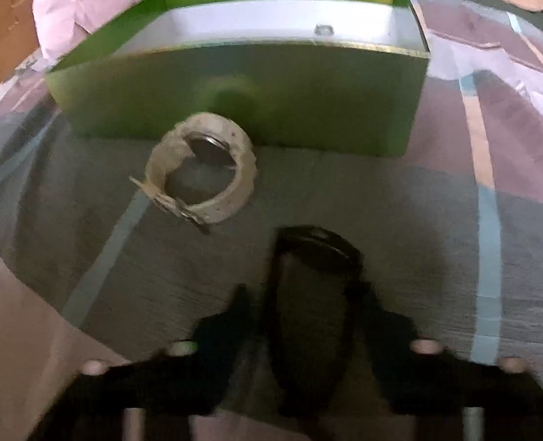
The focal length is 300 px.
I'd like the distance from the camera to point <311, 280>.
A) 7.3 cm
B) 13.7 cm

B

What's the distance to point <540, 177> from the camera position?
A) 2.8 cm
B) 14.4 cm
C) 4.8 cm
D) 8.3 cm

B

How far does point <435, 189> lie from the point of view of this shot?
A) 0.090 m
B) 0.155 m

B

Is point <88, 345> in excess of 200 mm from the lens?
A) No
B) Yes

A

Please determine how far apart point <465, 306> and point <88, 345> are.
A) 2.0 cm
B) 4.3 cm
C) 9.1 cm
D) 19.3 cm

D

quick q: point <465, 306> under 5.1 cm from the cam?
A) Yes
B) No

B

